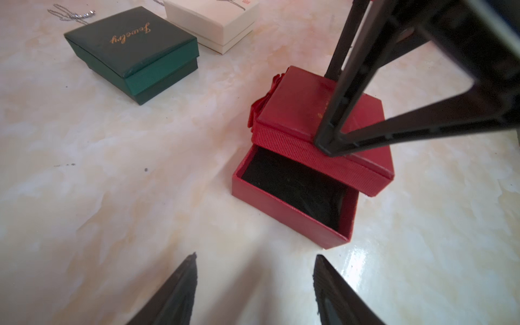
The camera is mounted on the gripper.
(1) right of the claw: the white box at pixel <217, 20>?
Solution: No.
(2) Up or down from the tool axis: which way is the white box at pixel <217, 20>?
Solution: Up.
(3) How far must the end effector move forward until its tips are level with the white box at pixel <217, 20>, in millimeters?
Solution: 193 millimeters.
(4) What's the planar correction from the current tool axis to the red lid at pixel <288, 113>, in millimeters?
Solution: 18 millimeters to the right / 62 millimeters up.
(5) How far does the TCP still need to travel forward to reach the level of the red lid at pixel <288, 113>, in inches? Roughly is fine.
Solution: 2 inches.
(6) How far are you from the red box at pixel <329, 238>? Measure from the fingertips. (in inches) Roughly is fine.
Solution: 2 inches.
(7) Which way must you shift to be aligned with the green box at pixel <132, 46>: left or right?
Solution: Left.
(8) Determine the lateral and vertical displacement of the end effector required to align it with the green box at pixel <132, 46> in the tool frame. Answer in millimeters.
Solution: 114 millimeters to the left / 98 millimeters up.
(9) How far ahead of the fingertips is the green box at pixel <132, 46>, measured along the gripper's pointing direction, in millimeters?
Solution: 130 millimeters.
